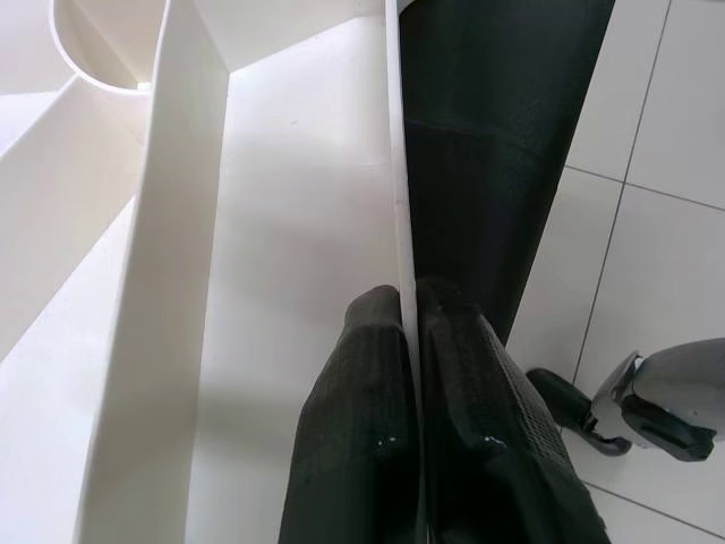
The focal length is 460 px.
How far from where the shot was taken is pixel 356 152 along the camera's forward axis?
0.569 ft

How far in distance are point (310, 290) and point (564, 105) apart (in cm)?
11.7

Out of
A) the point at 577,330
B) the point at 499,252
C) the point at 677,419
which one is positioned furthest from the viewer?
the point at 577,330

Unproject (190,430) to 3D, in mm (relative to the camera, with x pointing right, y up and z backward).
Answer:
(-54, -48, -141)

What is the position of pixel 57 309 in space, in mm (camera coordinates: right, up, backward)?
(-120, -15, -179)

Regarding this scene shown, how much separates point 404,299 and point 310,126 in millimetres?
121

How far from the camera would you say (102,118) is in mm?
182

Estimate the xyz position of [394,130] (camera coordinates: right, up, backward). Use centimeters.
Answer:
(0.6, 3.2, -10.5)

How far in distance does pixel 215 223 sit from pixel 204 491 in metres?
0.092

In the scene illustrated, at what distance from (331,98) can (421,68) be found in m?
0.038

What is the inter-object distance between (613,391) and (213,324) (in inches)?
21.63

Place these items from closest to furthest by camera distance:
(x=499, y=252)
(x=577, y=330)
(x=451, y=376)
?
1. (x=451, y=376)
2. (x=499, y=252)
3. (x=577, y=330)

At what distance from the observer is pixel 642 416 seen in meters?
0.491

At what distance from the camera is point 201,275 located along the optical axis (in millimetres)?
161

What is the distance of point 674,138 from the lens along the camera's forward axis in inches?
36.51

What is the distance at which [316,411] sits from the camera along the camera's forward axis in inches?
2.60

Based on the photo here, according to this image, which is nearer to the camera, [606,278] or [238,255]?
[238,255]

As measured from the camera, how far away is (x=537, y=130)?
0.166m

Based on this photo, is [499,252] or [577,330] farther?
[577,330]

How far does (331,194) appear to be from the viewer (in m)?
0.168

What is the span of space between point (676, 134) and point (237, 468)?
1.086 meters

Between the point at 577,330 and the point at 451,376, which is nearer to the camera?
the point at 451,376

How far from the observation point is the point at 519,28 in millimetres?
184
